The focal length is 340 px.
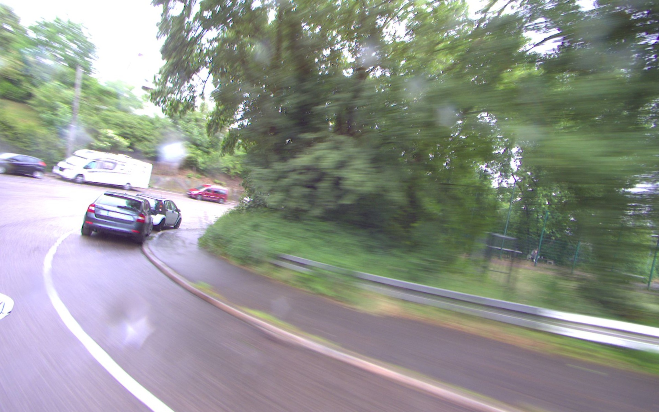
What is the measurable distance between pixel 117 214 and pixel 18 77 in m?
42.3

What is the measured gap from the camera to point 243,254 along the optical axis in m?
8.61

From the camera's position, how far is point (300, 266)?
7.44 meters

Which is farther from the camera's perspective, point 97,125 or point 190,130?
point 190,130

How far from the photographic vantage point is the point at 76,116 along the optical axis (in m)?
29.8

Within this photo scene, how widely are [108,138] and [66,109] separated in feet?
16.9

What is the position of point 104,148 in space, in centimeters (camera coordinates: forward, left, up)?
(3379, 2257, 641)

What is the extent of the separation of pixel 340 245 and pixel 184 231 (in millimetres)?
11005

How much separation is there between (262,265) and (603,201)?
6.94 m

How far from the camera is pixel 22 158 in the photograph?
23342 mm

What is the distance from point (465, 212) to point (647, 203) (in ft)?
15.1

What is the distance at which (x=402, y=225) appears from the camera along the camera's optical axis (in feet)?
40.7

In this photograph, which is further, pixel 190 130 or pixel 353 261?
pixel 190 130

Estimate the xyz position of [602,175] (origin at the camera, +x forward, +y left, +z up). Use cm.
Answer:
(508, -407, 56)

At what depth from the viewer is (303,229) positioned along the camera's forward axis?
30.0ft

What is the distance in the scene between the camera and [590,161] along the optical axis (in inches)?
183

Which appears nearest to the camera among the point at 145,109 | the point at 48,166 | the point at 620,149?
the point at 620,149

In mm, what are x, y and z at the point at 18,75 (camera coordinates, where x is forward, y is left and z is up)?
(37652, 34793, 14996)

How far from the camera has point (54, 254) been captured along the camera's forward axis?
719cm

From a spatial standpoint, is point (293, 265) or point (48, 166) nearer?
point (293, 265)

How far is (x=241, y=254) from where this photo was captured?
28.7 ft

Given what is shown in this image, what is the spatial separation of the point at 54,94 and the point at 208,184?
1739 centimetres

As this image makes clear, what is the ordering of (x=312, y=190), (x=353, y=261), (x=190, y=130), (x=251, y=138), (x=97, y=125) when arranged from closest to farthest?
(x=353, y=261) < (x=251, y=138) < (x=312, y=190) < (x=97, y=125) < (x=190, y=130)
